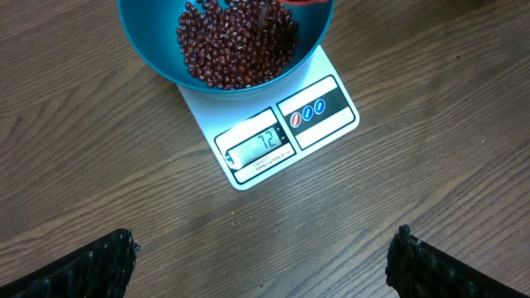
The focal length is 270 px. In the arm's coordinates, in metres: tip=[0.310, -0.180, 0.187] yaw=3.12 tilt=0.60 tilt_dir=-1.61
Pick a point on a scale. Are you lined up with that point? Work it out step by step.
Scale: pixel (266, 129)
Going straight down, the gripper lands at: (263, 206)
Gap right in the picture ≈ 0.002 m
Gap up in the picture ≈ 0.079 m
Picture right, in the arm's axes = (cos(yaw), sin(yaw)) = (cos(3.12), sin(3.12)) = (-1.000, 0.022)
Picture up, in the arm's axes = (-sin(yaw), cos(yaw)) = (-0.022, -1.000)
Move = gap right × picture right + gap up × picture up = 0.002 × (-1.000, 0.022) + 0.079 × (-0.022, -1.000) = (-0.004, -0.079) m
New position = tip + move = (0.310, -0.180) + (-0.004, -0.079) = (0.306, -0.259) m
Length of the move = √((-0.004)² + (-0.079)²) = 0.079 m
Lined up (within 0.02 m)? 0.079 ≥ 0.02, so no
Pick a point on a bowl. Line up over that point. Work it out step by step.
Bowl: pixel (147, 16)
Going straight down, the gripper lands at: (263, 206)
Gap right in the picture ≈ -0.102 m
Gap up in the picture ≈ 0.166 m
Picture right, in the arm's axes = (cos(yaw), sin(yaw)) = (cos(3.12), sin(3.12)) = (-1.000, 0.022)
Picture up, in the arm's axes = (-sin(yaw), cos(yaw)) = (-0.022, -1.000)
Move = gap right × picture right + gap up × picture up = -0.102 × (-1.000, 0.022) + 0.166 × (-0.022, -1.000) = (0.098, -0.168) m
New position = tip + move = (0.310, -0.180) + (0.098, -0.168) = (0.408, -0.348) m
Length of the move = √(0.098² + (-0.168)²) = 0.194 m
Lined up before moving (within 0.02 m)? 0.194 ≥ 0.02, so no
